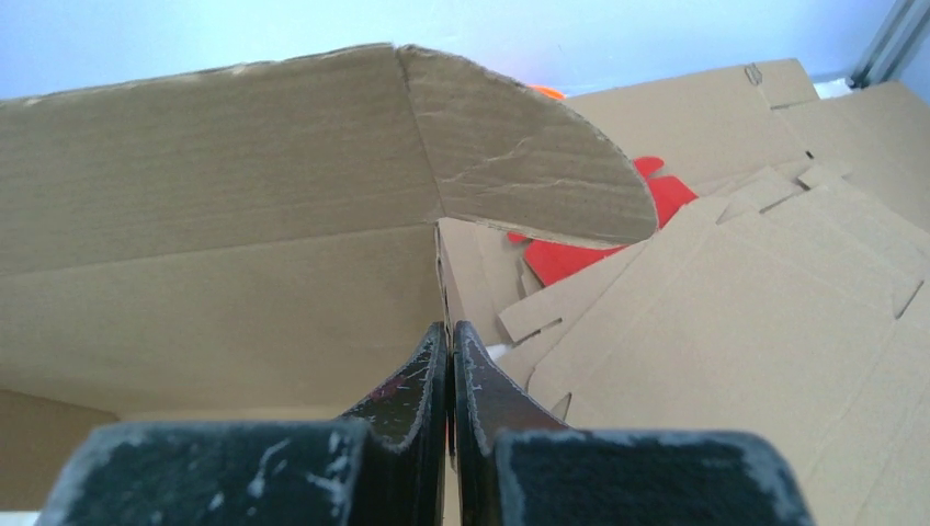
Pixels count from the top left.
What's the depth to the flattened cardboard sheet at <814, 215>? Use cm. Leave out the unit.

38.3

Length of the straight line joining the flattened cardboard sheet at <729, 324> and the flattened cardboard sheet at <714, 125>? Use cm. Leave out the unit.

22.5

